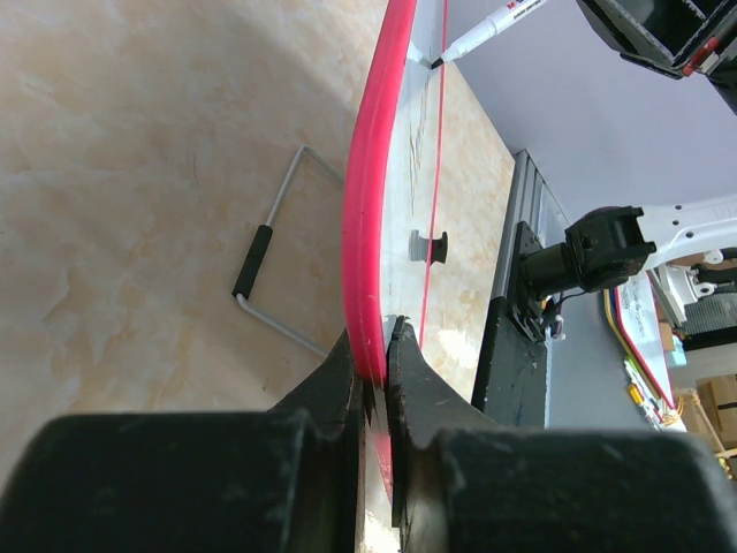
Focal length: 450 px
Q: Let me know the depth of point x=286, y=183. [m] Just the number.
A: 0.314
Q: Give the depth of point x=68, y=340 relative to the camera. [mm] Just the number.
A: 192
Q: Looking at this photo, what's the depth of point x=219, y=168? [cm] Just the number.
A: 27.9
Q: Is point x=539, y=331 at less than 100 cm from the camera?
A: yep
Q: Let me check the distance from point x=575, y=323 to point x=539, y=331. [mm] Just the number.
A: 197
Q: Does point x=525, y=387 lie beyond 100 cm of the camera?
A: nope
